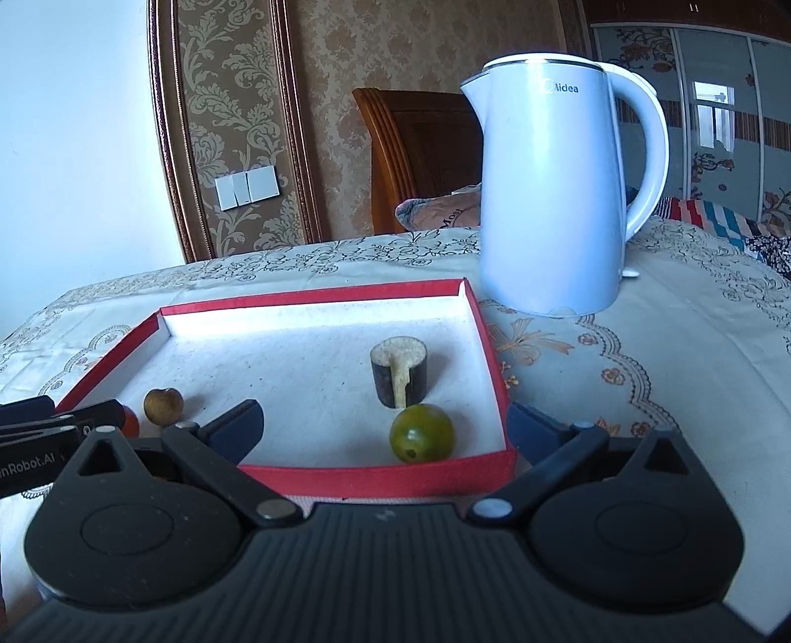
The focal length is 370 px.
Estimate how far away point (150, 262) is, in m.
0.84
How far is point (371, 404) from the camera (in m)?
0.23
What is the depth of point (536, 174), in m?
0.27
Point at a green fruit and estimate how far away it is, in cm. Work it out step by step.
Position in the image: (421, 432)
Opposite edges: (389, 437), (453, 429)
Size in pixels = sqrt((453 - 389)^2 + (437 - 429)^2) = 64 px
Real size: about 3.2 cm
Depth = focal length * real size / size in pixels = 370 * 3.2 / 64 = 18.5 cm
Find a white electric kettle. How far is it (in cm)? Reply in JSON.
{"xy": [558, 222], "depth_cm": 27.9}
